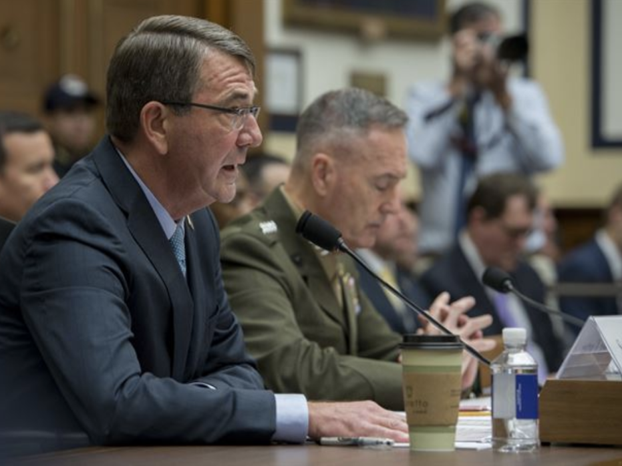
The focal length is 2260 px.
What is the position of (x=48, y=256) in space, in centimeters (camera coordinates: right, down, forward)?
(-37, 3, 315)

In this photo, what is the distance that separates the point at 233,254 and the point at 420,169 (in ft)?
16.4

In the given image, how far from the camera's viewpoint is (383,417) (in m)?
3.25

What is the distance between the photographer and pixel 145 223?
11.0 feet

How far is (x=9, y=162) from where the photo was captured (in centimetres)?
637

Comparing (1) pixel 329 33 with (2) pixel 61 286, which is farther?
(1) pixel 329 33

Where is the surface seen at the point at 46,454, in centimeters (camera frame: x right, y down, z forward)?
(-34, 28, 288)

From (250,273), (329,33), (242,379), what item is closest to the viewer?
(242,379)

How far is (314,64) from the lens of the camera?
35.4ft

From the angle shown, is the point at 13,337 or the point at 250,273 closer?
the point at 13,337

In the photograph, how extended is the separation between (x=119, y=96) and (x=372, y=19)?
781 cm

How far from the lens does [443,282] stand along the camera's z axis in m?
7.26

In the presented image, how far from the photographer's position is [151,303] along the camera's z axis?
3.29 m

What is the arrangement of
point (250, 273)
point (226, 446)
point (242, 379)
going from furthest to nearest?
point (250, 273)
point (242, 379)
point (226, 446)

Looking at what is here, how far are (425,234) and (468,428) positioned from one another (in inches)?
252

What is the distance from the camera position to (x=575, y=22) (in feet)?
46.5

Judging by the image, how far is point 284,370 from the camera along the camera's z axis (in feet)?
13.7

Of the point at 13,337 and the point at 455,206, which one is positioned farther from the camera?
the point at 455,206

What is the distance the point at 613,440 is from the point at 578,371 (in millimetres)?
207

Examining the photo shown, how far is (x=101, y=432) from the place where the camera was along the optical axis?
9.87 ft

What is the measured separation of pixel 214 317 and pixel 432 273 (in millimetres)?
3711

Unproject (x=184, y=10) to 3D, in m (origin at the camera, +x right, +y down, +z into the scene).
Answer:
(-0.51, -0.90, 9.10)

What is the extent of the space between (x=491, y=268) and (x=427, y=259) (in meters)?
5.14
